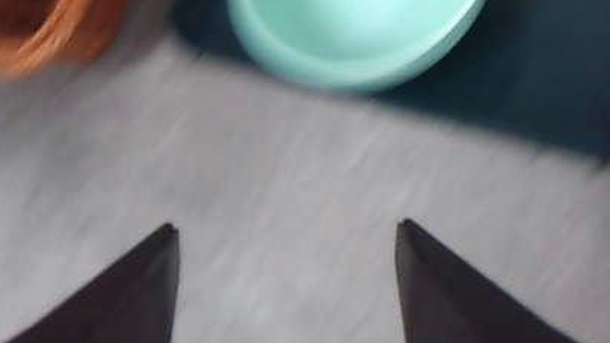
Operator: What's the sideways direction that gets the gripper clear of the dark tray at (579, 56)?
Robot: Left.
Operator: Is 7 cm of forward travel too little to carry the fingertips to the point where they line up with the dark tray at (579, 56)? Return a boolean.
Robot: True
